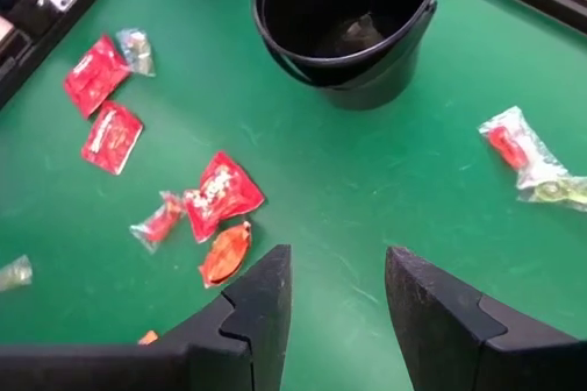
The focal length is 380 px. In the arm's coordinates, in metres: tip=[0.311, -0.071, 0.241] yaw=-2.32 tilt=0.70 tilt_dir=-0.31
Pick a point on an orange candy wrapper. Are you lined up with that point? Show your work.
Orange candy wrapper: pixel (229, 247)
Where the gripper would land, going straight down: (418, 294)
Error right in the picture ≈ -0.176 m
Error up in the picture ≈ 0.045 m
Picture right, in the arm's axes = (cos(yaw), sin(yaw)) = (cos(-2.32), sin(-2.32)) = (-0.681, -0.732)
Picture up, in the arm's axes = (-sin(yaw), cos(yaw)) = (0.732, -0.681)
Move = error right × picture right + error up × picture up = -0.176 × (-0.681, -0.732) + 0.045 × (0.732, -0.681) = (0.153, 0.098) m
New position = tip + move = (0.311, -0.071) + (0.153, 0.098) = (0.464, 0.027) m
Distance to move = √(0.153² + 0.098²) = 0.182 m
Lined up (within 0.02 m)? 0.182 ≥ 0.02, so no
